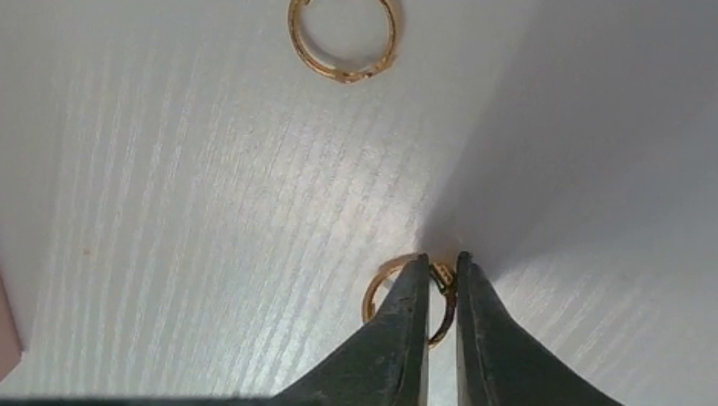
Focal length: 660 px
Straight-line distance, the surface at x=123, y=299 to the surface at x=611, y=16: 14.0 cm.
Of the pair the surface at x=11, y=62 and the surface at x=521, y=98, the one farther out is the surface at x=11, y=62.
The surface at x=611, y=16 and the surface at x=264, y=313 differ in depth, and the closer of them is the surface at x=611, y=16.
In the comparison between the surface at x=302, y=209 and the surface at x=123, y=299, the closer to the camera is the surface at x=302, y=209.
